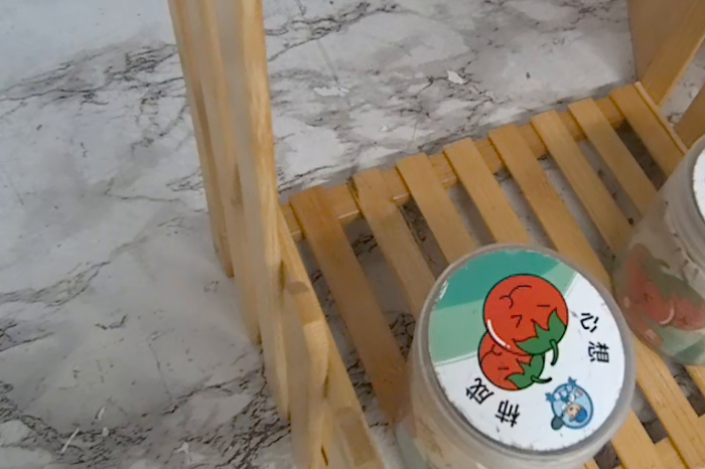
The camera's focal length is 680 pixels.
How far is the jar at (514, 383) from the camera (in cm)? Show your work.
True size ≈ 8.1 cm
Opposite edges: (409, 361), (629, 409)
Apparent size = √((629 - 409)² + (409 - 361)²) = 225 px
Depth = focal length × true size / apparent size = 680 × 8.1 / 225 = 24.5 cm
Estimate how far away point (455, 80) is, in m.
0.454
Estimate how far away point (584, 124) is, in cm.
43.1
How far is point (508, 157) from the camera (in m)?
0.407
